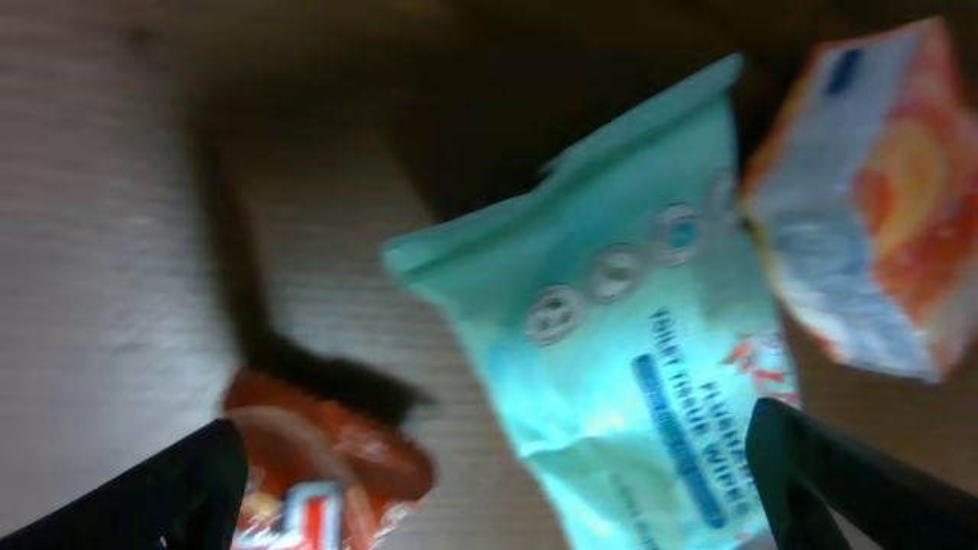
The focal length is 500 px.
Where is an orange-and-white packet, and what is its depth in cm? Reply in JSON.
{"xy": [864, 213], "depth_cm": 10.3}
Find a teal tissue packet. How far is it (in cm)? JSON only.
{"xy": [642, 335], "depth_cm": 11.0}
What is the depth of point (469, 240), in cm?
9.7
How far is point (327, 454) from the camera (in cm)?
10.9
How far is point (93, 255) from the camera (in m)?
0.102
